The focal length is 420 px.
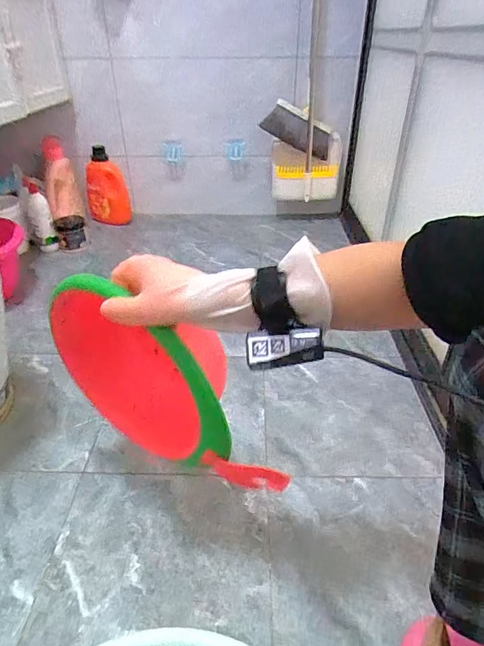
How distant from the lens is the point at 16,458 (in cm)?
69.6

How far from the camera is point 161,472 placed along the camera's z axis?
689 mm

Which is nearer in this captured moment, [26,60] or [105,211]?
[26,60]

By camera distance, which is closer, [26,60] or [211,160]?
[26,60]

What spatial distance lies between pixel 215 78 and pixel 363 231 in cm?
64.4

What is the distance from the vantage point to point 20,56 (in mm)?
1027

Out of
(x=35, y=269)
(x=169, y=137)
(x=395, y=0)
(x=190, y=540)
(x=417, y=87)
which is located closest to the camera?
(x=190, y=540)

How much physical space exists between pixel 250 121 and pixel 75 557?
125.4 centimetres

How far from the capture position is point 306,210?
5.184 feet

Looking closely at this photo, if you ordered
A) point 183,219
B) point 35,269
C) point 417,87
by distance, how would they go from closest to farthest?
1. point 417,87
2. point 35,269
3. point 183,219

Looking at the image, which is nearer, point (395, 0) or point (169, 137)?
point (395, 0)

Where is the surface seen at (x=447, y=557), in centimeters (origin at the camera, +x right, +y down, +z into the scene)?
(19.1, 21.7, 38.6)

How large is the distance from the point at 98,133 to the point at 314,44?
2.401 feet

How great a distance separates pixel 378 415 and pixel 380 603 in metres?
0.33

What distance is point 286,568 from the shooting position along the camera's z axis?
1.857ft

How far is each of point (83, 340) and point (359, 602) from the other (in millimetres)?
500

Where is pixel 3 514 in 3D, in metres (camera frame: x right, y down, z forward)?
(-0.355, 0.284, 0.619)

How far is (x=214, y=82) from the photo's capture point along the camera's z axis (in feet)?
4.09

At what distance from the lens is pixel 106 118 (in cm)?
131.4

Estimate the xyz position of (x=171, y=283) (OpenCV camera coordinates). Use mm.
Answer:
(-69, -38, 405)

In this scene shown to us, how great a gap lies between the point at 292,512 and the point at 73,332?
41.7cm

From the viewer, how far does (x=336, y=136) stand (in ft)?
4.68

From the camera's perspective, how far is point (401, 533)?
59.7 cm
